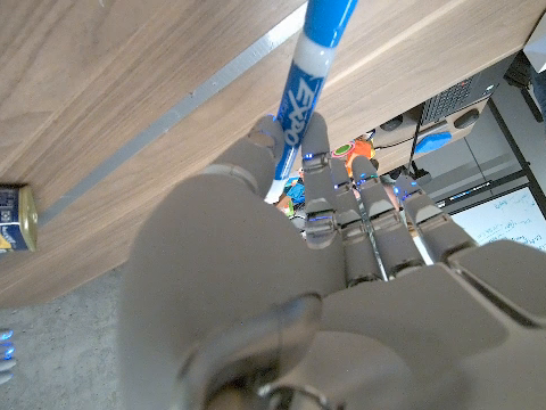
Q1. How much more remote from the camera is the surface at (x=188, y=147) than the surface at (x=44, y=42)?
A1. 19 cm.

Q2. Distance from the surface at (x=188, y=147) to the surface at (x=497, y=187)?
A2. 190 cm.

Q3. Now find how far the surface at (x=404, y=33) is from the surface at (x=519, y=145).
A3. 185 cm.

